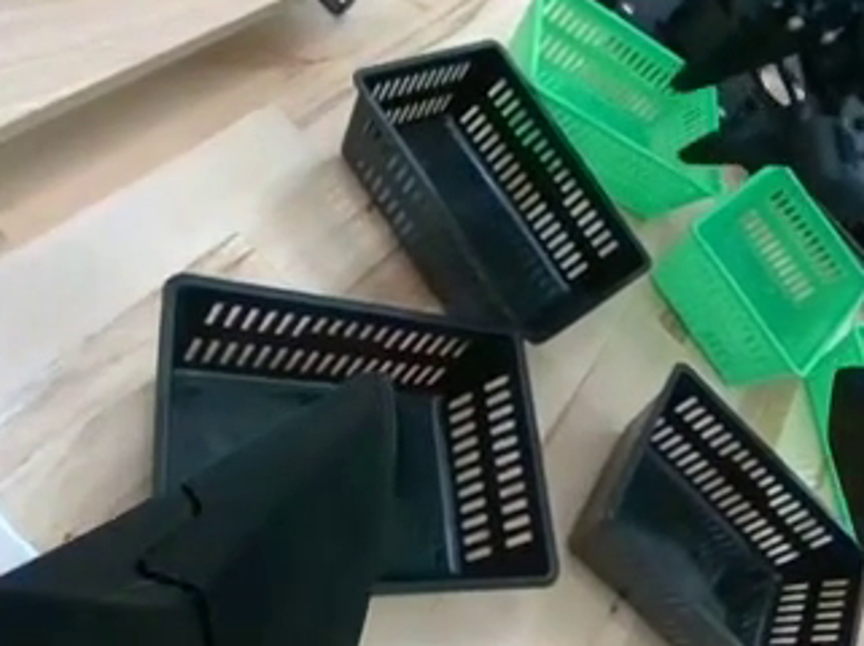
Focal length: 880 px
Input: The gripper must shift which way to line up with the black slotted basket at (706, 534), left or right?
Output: right
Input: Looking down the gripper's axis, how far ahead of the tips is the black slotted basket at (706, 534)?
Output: 30.8 cm
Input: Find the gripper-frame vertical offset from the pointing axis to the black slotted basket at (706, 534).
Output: 25.4 cm down
